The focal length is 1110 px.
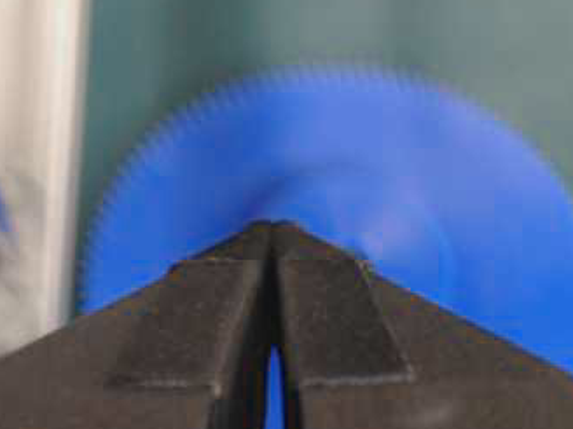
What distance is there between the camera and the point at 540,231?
35.6 centimetres

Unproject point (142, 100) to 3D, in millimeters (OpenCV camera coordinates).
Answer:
(-50, -39, 383)

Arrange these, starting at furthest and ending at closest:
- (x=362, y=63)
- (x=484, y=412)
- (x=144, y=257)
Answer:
(x=362, y=63)
(x=144, y=257)
(x=484, y=412)

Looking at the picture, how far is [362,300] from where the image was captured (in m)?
0.123

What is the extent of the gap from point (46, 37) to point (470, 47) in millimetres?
149

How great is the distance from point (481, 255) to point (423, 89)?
6.6cm

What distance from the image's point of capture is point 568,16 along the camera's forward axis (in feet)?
1.335

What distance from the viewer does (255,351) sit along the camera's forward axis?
13.9cm

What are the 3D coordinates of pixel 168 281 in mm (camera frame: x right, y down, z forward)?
(-14, 8, 132)

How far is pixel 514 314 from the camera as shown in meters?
0.341

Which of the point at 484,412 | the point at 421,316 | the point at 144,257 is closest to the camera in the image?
the point at 484,412

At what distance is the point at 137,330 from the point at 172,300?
0.035 ft

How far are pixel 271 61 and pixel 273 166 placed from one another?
0.044 meters

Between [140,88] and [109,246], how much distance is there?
6.6 cm

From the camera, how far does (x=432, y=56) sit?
0.391 m

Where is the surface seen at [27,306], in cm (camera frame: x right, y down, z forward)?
(-7.3, 2.6, 31.6)

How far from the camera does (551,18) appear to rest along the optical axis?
406mm

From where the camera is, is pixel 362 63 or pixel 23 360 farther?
pixel 362 63

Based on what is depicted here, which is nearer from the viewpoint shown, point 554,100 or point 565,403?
point 565,403

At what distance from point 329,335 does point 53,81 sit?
0.796 feet

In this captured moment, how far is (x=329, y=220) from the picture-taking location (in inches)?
13.56

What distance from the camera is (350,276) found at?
0.133 metres

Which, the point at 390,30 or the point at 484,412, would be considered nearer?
the point at 484,412
